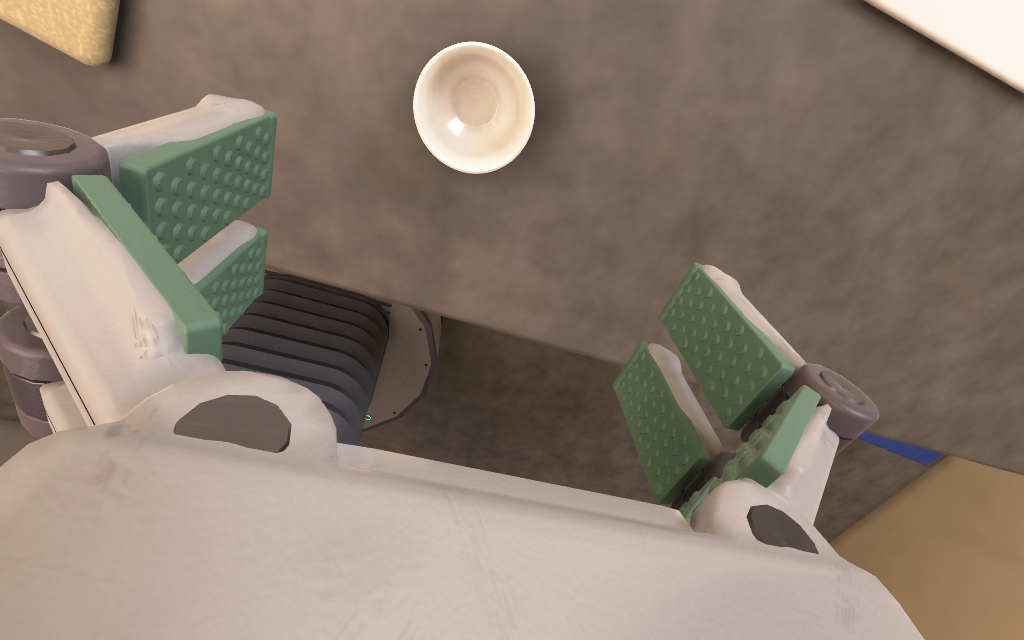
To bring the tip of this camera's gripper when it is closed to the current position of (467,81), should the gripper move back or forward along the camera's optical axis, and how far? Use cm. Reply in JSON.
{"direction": "forward", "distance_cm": 19.1}

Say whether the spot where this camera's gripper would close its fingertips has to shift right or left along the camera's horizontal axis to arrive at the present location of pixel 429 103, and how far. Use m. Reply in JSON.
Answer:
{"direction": "left", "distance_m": 0.048}

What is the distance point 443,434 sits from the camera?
166.6 centimetres

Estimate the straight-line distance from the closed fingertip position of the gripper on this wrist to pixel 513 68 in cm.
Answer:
21.5

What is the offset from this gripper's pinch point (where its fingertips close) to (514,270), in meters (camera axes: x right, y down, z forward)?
(0.012, -0.033, 0.287)

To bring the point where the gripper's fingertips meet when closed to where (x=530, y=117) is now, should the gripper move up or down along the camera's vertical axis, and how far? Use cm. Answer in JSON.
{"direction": "up", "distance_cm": 12.3}

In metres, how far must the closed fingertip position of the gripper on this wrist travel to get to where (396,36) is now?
0.265

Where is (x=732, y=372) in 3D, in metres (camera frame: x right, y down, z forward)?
(0.051, 0.012, 0.104)

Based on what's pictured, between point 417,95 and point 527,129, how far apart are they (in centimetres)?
7.5

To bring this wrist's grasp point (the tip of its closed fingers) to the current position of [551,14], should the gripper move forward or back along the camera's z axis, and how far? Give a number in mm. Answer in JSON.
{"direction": "forward", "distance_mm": 177}

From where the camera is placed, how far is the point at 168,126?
0.075 metres

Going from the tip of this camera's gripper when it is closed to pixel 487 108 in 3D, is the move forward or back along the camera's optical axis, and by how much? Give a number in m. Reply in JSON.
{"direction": "forward", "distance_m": 0.201}

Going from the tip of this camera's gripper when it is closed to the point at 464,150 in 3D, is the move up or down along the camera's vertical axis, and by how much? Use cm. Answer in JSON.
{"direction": "up", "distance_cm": 11.3}

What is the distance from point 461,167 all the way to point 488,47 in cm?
7.5

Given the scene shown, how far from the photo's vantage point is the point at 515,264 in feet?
1.349

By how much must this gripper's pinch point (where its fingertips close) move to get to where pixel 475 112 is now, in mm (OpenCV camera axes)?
(-17, -141, 202)

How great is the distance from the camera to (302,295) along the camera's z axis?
95.3 centimetres

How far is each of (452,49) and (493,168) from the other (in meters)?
0.076

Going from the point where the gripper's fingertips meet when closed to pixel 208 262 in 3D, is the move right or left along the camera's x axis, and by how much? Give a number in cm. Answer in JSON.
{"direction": "left", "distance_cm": 5.7}

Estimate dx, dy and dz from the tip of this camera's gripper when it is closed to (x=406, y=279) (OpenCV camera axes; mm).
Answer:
(-88, -25, 286)
